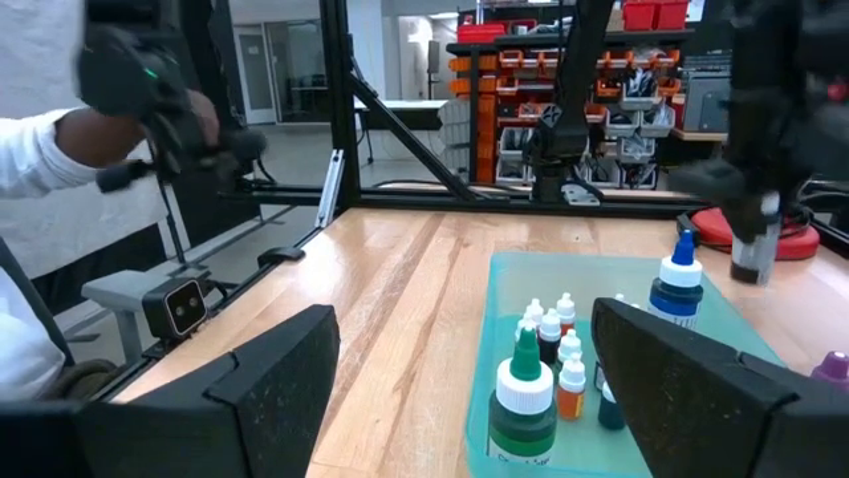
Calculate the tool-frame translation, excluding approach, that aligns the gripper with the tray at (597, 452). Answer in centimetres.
right by 10.2 centimetres and down by 17.1 centimetres
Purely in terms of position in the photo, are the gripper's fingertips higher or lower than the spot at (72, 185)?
lower
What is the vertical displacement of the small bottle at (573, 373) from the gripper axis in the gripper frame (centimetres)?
down by 13.1 centimetres
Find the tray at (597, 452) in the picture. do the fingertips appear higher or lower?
higher
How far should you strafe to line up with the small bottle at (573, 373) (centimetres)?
right by 9.1 centimetres
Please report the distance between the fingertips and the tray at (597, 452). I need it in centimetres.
23.1 centimetres
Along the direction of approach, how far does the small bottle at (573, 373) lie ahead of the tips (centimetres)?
14.6 centimetres
